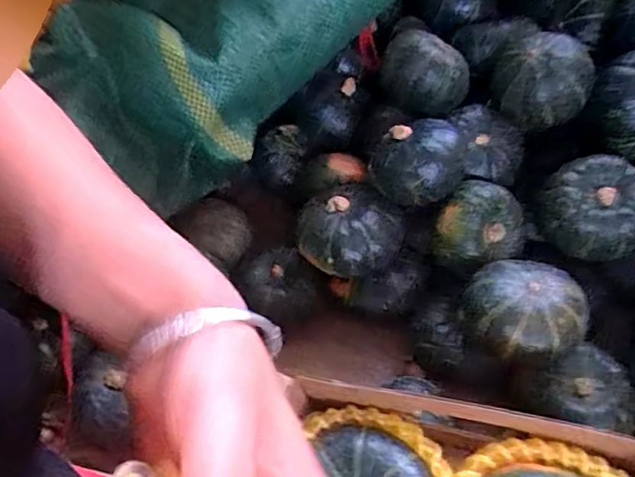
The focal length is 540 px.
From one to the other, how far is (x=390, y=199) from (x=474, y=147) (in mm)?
100

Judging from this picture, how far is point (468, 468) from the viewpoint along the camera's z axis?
0.30 metres

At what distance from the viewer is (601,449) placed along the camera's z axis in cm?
29.8

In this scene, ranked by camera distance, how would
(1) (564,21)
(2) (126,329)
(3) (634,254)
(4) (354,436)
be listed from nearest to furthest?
(2) (126,329) → (4) (354,436) → (3) (634,254) → (1) (564,21)

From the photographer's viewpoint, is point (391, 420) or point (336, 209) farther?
point (336, 209)

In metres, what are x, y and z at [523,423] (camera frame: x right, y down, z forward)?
(0.119, 0.107, 0.309)

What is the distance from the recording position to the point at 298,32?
407 mm

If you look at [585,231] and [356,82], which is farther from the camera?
[356,82]

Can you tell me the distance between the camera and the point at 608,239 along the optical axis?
42.6 cm

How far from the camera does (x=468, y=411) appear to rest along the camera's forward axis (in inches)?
12.32

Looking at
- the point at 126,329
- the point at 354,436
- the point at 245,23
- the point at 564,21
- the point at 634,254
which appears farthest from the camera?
the point at 564,21

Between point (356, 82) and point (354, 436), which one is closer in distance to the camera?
point (354, 436)

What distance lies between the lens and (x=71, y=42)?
467mm

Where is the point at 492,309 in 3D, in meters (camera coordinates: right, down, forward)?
(0.125, 0.050, 0.383)

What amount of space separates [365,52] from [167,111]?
24.7 centimetres

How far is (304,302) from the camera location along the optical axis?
1.519 ft

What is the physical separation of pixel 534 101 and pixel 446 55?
8.7 centimetres

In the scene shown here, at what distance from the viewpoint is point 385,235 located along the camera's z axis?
17.01 inches

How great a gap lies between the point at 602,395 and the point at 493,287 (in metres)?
0.11

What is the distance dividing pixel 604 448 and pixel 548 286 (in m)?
0.12

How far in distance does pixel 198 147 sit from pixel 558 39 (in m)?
0.32

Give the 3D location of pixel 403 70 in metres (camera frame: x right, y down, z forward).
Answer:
(0.079, -0.154, 0.492)

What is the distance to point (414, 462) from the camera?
0.31 meters
